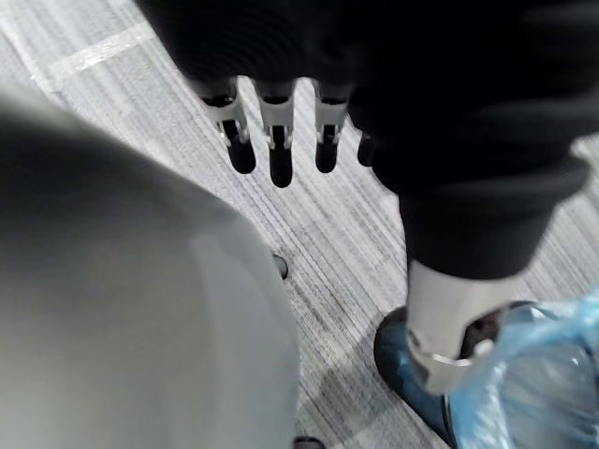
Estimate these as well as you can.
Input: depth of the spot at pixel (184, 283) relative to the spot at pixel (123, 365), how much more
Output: The depth gap between the spot at pixel (123, 365) and the farther spot at pixel (184, 283) is 32 millimetres.
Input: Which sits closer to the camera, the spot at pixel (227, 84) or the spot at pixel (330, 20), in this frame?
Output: Looking at the spot at pixel (227, 84) and the spot at pixel (330, 20), the camera sits closer to the spot at pixel (330, 20).
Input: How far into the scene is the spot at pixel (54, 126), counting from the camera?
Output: The spot at pixel (54, 126) sits 107 millimetres from the camera.
